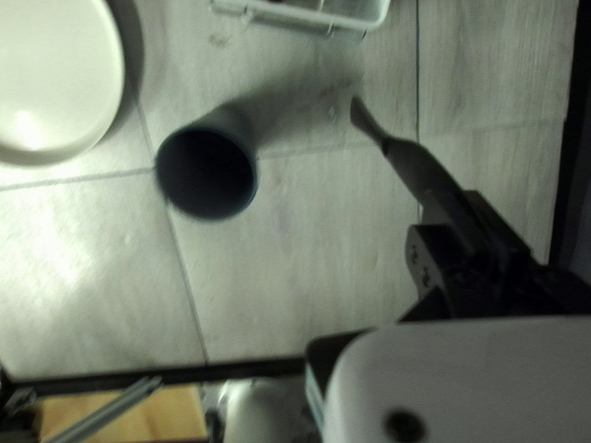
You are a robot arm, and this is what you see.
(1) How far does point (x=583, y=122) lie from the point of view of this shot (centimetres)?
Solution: 47.9 centimetres.
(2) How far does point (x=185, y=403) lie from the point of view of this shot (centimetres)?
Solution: 66.0 centimetres.
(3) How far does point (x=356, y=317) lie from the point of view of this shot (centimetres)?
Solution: 59.1 centimetres.
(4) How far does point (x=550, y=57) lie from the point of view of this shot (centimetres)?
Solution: 44.9 centimetres.
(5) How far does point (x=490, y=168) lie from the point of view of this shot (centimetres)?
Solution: 50.0 centimetres.
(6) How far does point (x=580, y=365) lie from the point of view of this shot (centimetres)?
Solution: 7.7 centimetres.
